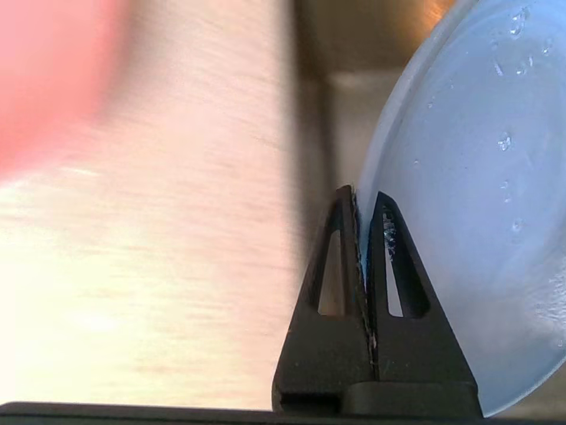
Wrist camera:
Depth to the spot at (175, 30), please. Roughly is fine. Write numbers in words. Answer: Twenty-four centimetres.
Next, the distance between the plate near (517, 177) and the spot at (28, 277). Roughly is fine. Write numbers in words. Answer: Twenty-seven centimetres.
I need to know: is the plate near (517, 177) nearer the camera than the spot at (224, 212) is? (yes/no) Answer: Yes.
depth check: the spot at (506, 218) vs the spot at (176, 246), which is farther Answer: The spot at (176, 246).
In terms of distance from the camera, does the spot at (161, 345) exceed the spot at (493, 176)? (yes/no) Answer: Yes.
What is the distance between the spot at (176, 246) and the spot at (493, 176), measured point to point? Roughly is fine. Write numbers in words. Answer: Seventeen centimetres.
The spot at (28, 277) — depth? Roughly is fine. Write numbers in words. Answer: Twenty-four centimetres.
